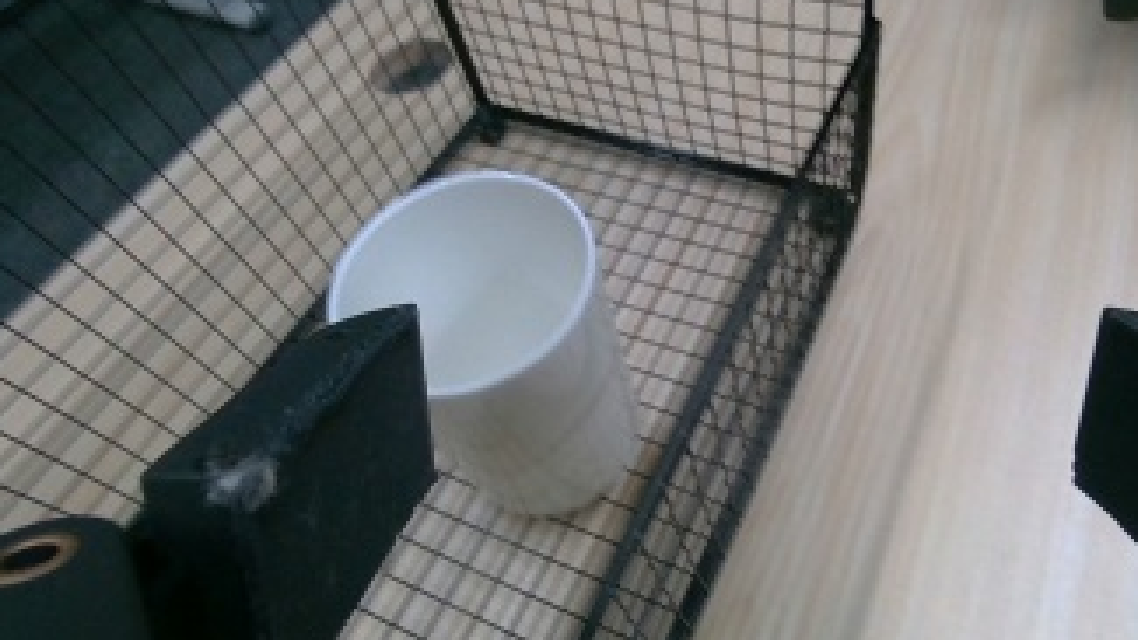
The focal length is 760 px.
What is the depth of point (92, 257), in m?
0.37
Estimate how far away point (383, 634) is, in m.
0.25
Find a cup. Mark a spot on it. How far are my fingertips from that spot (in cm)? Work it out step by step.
Where the fingertips would meet: pixel (751, 341), depth ≈ 11.4 cm
Cup: pixel (488, 333), depth ≈ 27.4 cm
Forward = object depth - fingertip depth = 27.4 - 11.4 = 16.0 cm
Right of the fingertips ≈ -8.1 cm
Down from the fingertips ≈ 0.8 cm
Straight-line distance = sqrt(forward^2 + right^2 + down^2) = sqrt(16.0^2 + (-8.1)^2 + 0.8^2) = 18.0 cm
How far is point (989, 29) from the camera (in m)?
0.41
